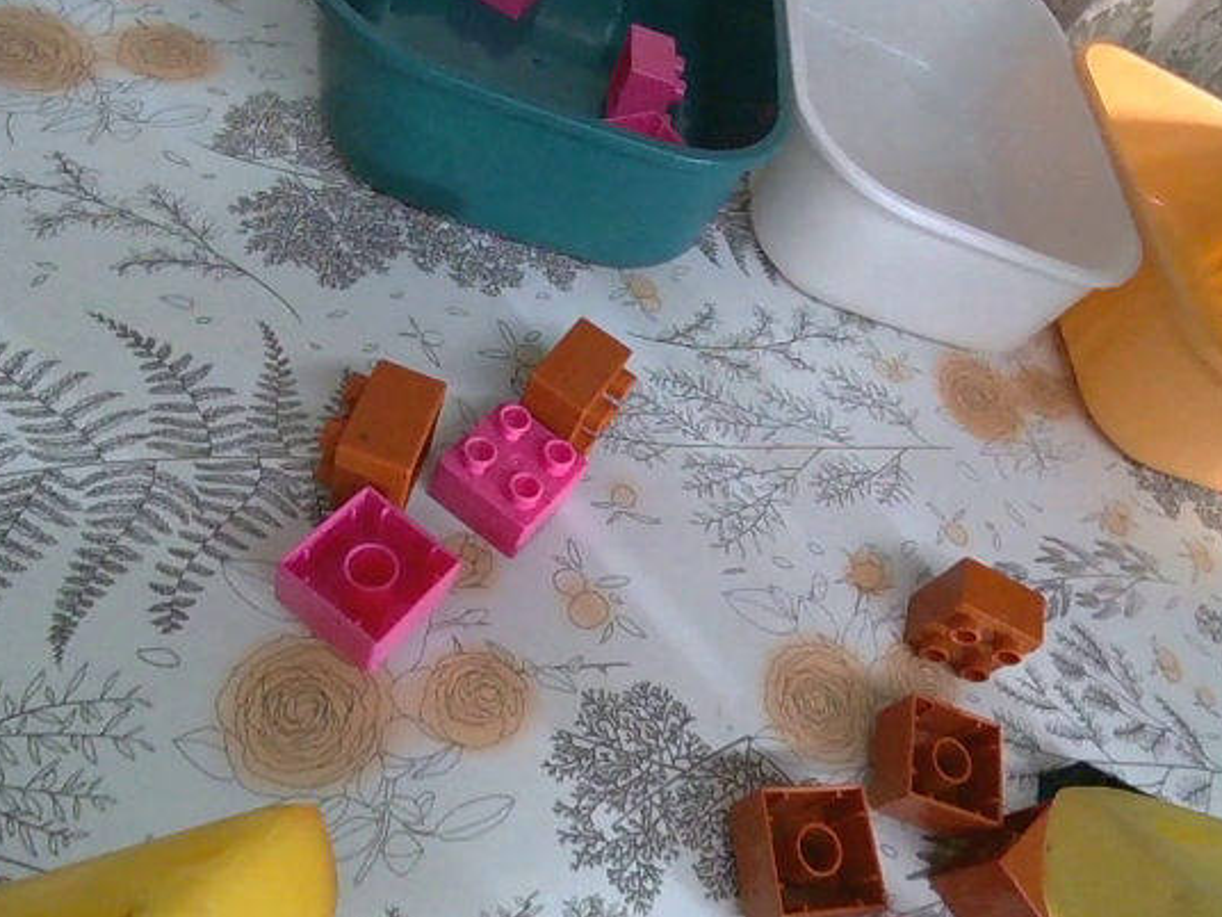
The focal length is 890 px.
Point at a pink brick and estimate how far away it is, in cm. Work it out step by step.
Location: (504, 480)
Opposite edges: (467, 523), (543, 429)
Size in pixels = sqrt((543 - 467)**2 + (523 - 429)**2) = 121 px
Actual size ~ 3.5 cm
Depth = focal length * actual size / size in pixels = 890 * 3.5 / 121 = 25.7 cm
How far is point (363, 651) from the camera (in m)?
0.212
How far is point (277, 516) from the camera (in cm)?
23.8
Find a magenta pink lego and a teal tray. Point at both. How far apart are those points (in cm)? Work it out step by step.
Magenta pink lego: pixel (368, 578), depth ~ 22.0 cm
Teal tray: pixel (463, 106), depth ~ 26.1 cm
Offset in the image plane ~ 13.7 cm
Depth offset = 26.1 - 22.0 = 4.1 cm
Distance = sqrt(offset in the image plane**2 + depth offset**2) = sqrt(13.7**2 + 4.1**2) = 14.3 cm
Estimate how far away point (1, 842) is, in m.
0.181
